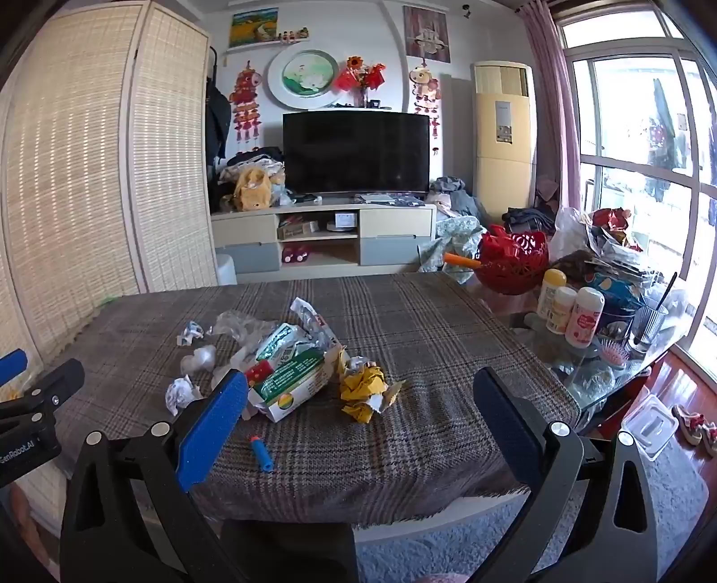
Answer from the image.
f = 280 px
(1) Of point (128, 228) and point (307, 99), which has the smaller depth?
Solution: Point (128, 228) is closer to the camera.
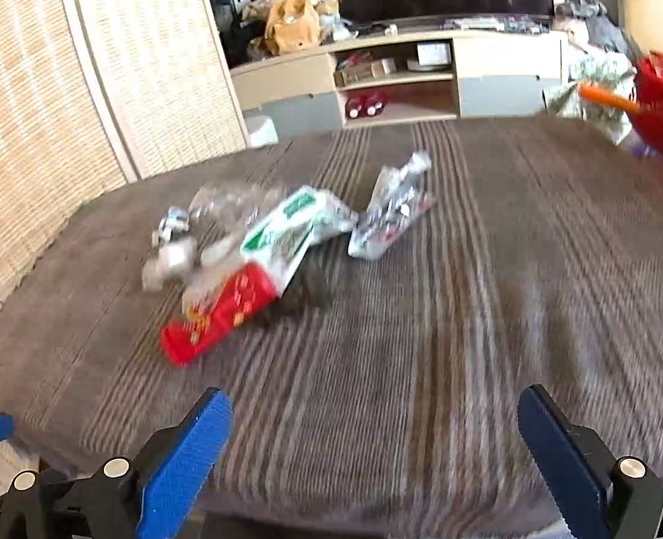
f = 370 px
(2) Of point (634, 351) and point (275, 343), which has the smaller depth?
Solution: Point (634, 351) is closer to the camera.
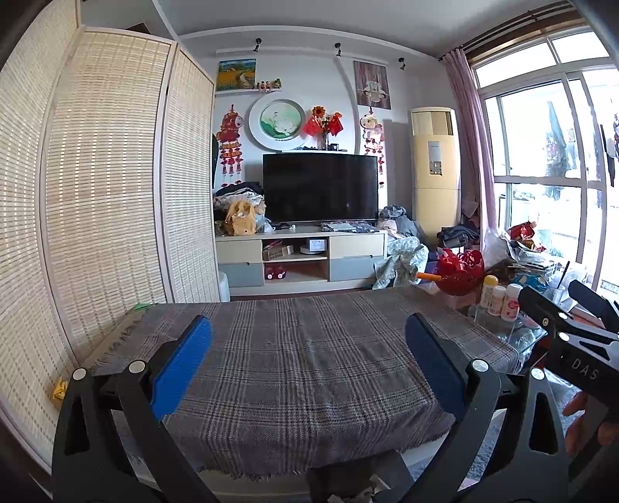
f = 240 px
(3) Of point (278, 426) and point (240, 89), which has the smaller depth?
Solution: Point (278, 426) is closer to the camera.
